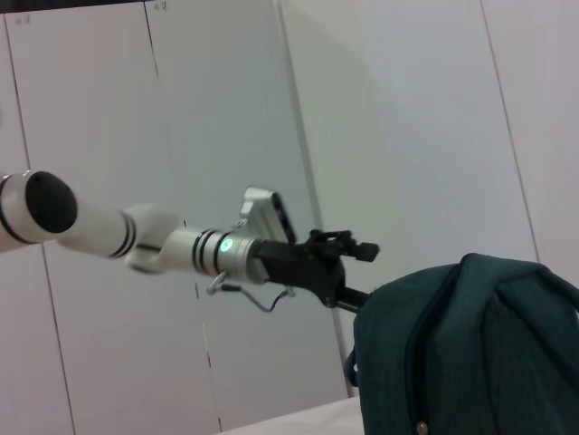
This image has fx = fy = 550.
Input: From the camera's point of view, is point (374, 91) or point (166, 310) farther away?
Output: point (166, 310)
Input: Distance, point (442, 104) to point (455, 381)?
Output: 61.1 centimeters
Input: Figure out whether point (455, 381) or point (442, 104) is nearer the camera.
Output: point (455, 381)
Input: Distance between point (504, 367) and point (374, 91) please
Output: 80.5 centimeters
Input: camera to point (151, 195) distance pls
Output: 148.8 centimeters
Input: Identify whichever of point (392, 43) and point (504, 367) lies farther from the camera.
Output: point (392, 43)
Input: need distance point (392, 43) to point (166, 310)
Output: 91.3 centimeters
